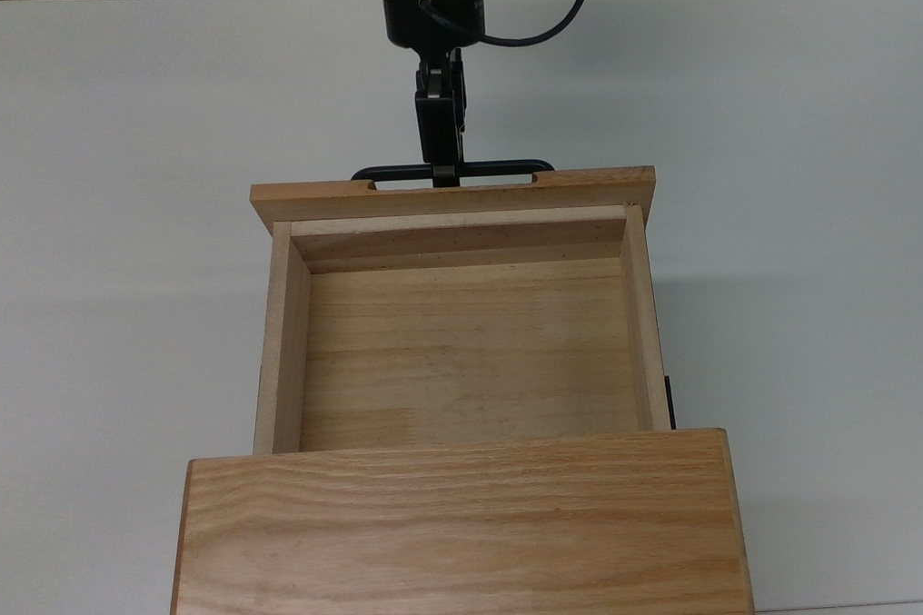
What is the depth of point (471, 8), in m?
0.59
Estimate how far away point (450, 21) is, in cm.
58.6
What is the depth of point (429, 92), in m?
0.58
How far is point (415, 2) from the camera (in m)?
0.58
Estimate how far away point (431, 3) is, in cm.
57.7
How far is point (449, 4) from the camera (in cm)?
58.1
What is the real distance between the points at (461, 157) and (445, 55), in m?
0.12
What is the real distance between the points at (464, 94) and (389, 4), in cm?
9.9
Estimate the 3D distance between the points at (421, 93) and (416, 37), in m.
0.04
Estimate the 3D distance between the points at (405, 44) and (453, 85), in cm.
4.8
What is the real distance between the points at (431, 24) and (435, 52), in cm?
2.0
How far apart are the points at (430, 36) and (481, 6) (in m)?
0.05
